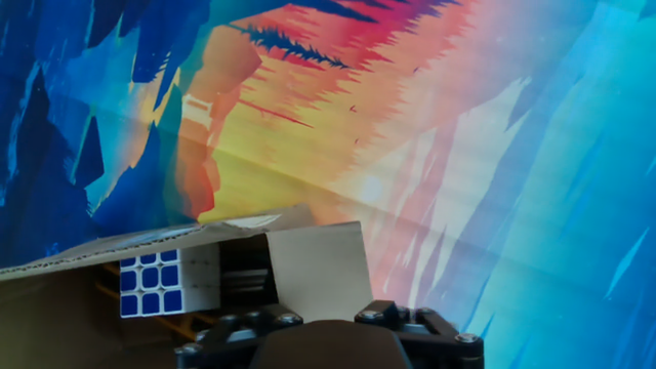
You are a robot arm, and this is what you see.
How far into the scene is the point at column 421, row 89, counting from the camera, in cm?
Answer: It's about 38.7 cm away.
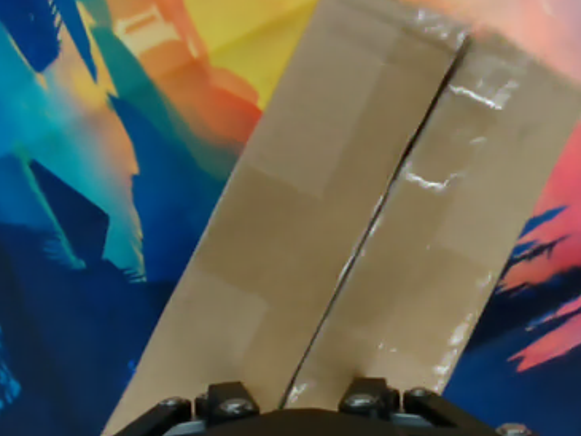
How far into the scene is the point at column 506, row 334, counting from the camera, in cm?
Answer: It's about 42.3 cm away.
